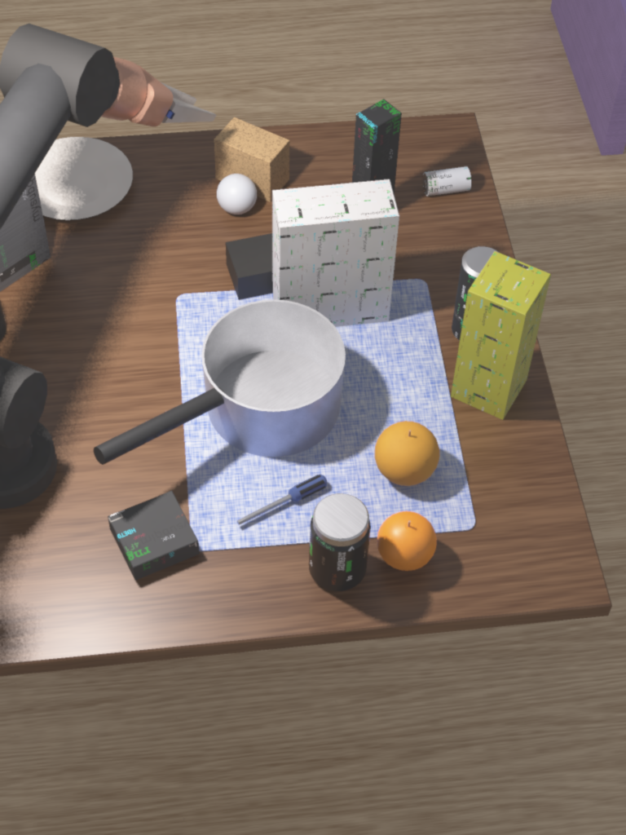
Question: How far is the box seen at column 376, row 143 from me, looking through this camera in centimeters? Digits only.
Answer: 182

Question: Compute the norm of the vector from the ball seen at column 236, row 194 to the screwdriver seen at column 293, row 495. (Unit: centimeters) Digits only.
Answer: 47

Question: At what distance from the camera does the screwdriver seen at column 293, row 495 appear in centimeters? Digits only.
Answer: 166

